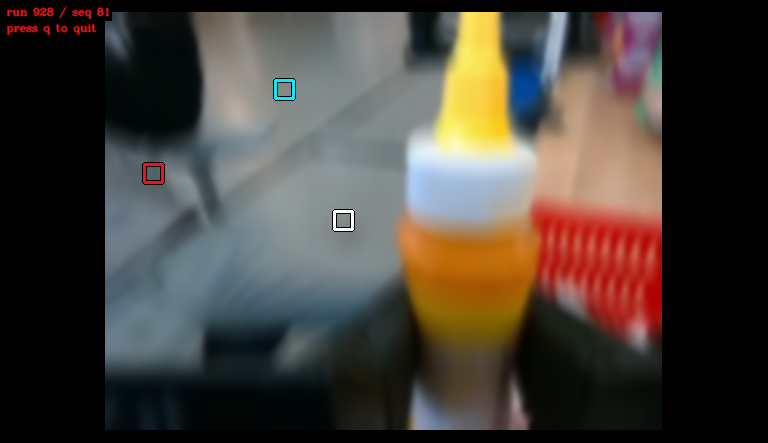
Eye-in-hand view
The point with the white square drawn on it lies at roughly 71in from the camera.
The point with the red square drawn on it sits 27in from the camera.
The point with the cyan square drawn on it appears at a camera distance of 145in.
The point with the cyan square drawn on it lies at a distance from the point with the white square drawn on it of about 94in.
